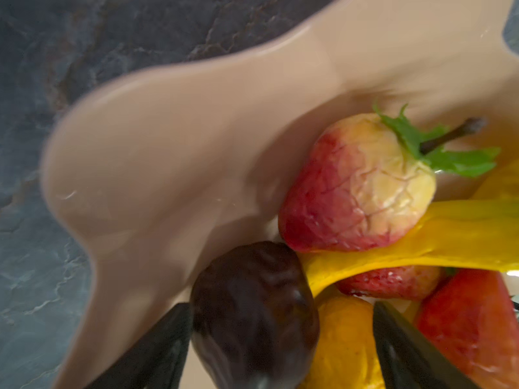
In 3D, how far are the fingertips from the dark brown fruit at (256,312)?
15 millimeters
